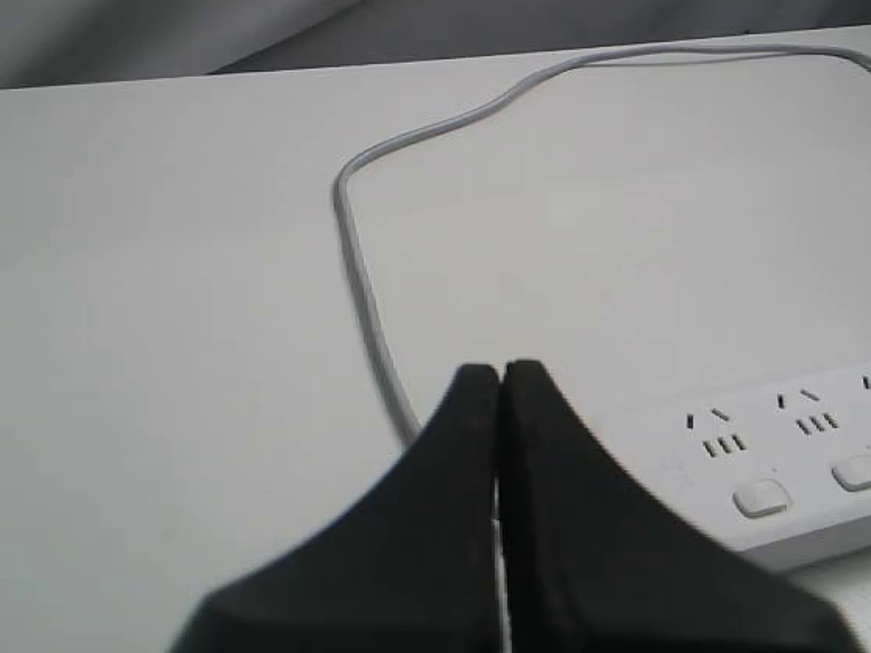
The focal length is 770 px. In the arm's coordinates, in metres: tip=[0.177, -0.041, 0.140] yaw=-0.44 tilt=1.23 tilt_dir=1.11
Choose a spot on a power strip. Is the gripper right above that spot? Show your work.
Power strip: pixel (806, 469)
Where the gripper would land: below the picture
Error right in the picture ≈ 0.120 m
Error up in the picture ≈ 0.095 m
Picture right, in the arm's axes = (cos(yaw), sin(yaw)) = (cos(-0.44), sin(-0.44)) = (0.905, -0.426)
Picture up, in the arm's axes = (-sin(yaw), cos(yaw)) = (0.426, 0.905)
Move = error right * picture right + error up * picture up = 0.120 * (0.905, -0.426) + 0.095 * (0.426, 0.905) = (0.149, 0.035) m
Goal = tip + move = (0.177, -0.041) + (0.149, 0.035) = (0.326, -0.006) m
Length of the move = sqrt(0.149^2 + 0.035^2) = 0.153 m
Lined up (within 0.02 m)? 0.153 >= 0.02, so no
